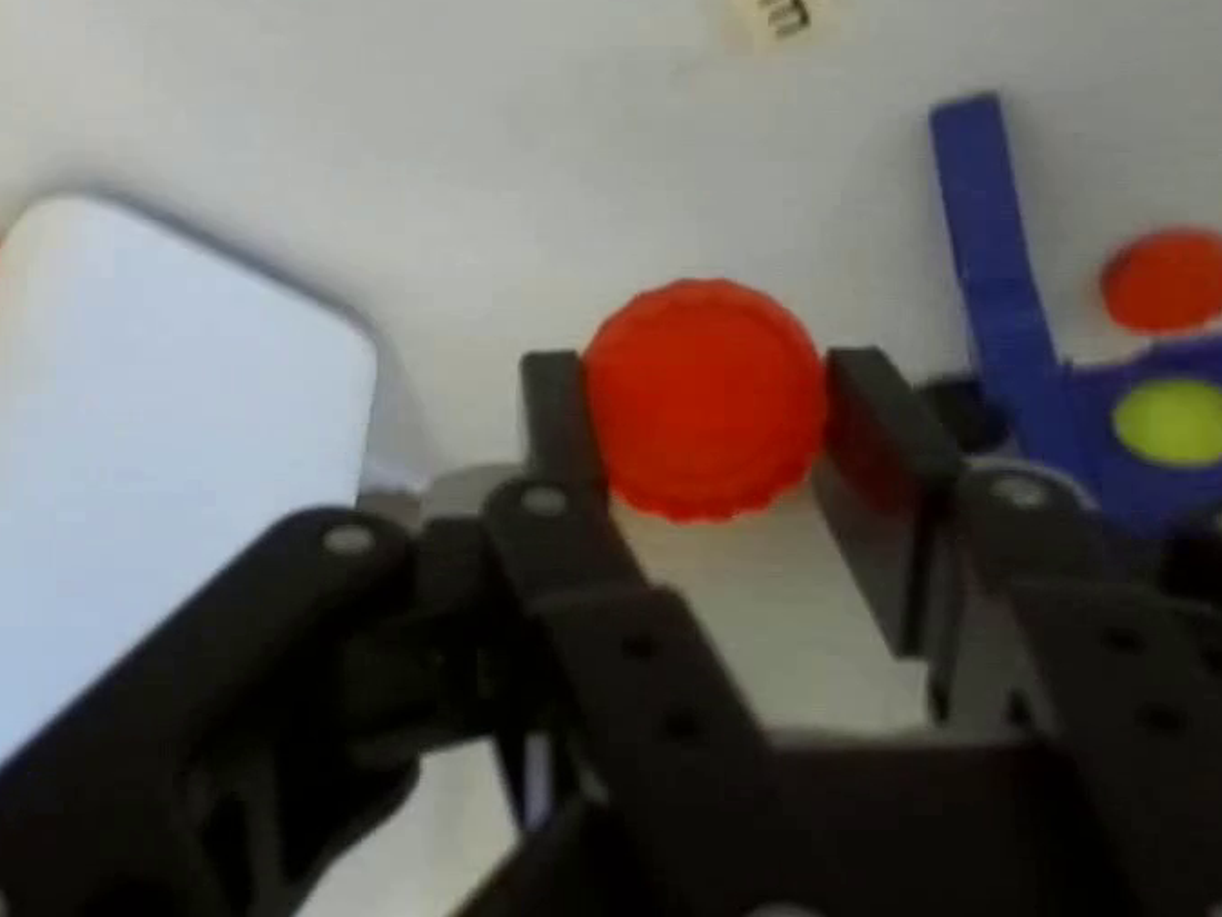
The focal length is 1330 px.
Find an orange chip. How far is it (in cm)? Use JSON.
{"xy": [705, 405], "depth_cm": 16.0}
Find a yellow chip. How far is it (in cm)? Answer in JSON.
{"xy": [1181, 422], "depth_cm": 28.1}
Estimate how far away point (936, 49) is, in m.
0.293
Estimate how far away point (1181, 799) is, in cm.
8.1
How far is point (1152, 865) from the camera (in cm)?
7.5
